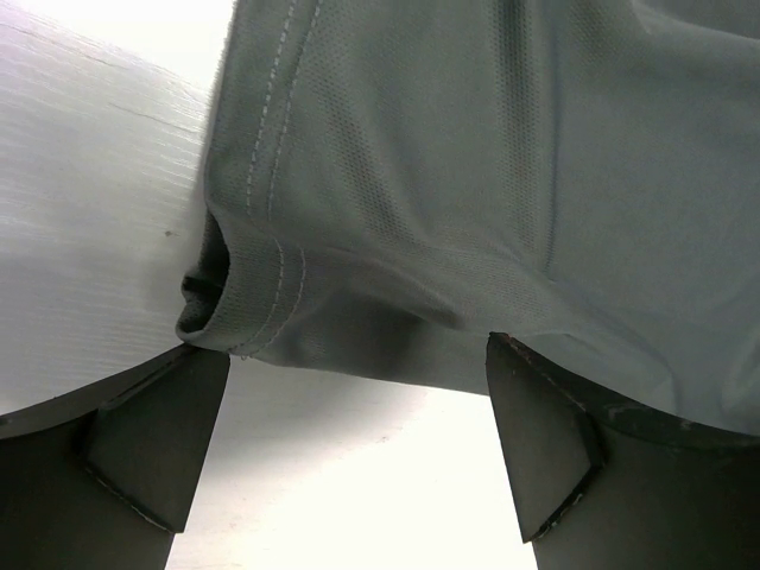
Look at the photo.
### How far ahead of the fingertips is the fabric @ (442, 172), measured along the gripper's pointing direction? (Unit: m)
~0.048 metres

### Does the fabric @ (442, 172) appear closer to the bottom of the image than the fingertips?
no

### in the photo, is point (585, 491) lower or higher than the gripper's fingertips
lower

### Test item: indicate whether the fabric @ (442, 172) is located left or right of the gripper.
right

